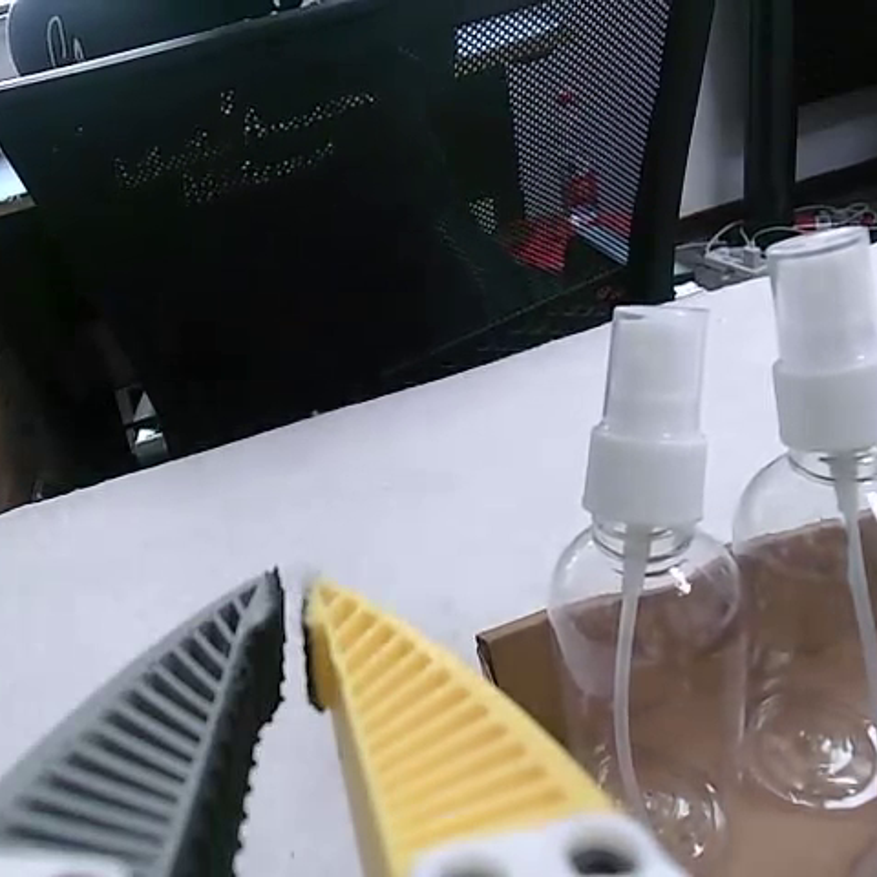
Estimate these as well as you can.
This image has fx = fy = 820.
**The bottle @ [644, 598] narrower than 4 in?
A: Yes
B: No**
A

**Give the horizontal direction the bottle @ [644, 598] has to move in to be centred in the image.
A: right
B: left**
B

